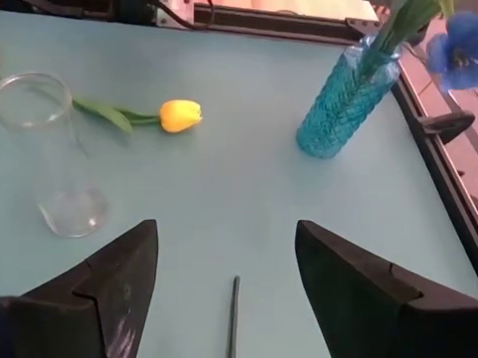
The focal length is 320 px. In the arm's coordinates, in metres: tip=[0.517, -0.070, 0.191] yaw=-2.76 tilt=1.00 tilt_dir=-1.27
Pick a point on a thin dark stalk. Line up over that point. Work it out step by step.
Thin dark stalk: at (234, 308)
Where the gripper would land: (185, 338)
Error right in the image ≈ 0.040 m
Error up in the image ≈ 0.023 m
Image right, in the arm's axes = (cos(yaw), sin(yaw)) = (cos(-2.76), sin(-2.76)) = (-0.928, -0.372)
Image up, in the arm's axes = (-sin(yaw), cos(yaw)) = (0.372, -0.928)
Move = error right × image right + error up × image up = 0.040 × (-0.928, -0.372) + 0.023 × (0.372, -0.928) = (-0.029, -0.036) m
Target = tip + move = (0.517, -0.070) + (-0.029, -0.036) = (0.488, -0.106) m
Length of the move = √((-0.029)² + (-0.036)²) = 0.046 m
Lined up before the move (within 0.02 m)? 0.046 ≥ 0.02, so no
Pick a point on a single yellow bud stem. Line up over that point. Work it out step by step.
Single yellow bud stem: at (179, 115)
Where the gripper would land: (185, 338)
Error right in the image ≈ -0.015 m
Error up in the image ≈ 0.205 m
Image right, in the arm's axes = (cos(yaw), sin(yaw)) = (cos(-2.76), sin(-2.76)) = (-0.928, -0.372)
Image up, in the arm's axes = (-sin(yaw), cos(yaw)) = (0.372, -0.928)
Move = error right × image right + error up × image up = -0.015 × (-0.928, -0.372) + 0.205 × (0.372, -0.928) = (0.090, -0.185) m
Target = tip + move = (0.517, -0.070) + (0.090, -0.185) = (0.607, -0.255) m
Length of the move = √(0.090² + (-0.185)²) = 0.206 m
Lined up before the move (within 0.02 m)? 0.206 ≥ 0.02, so no
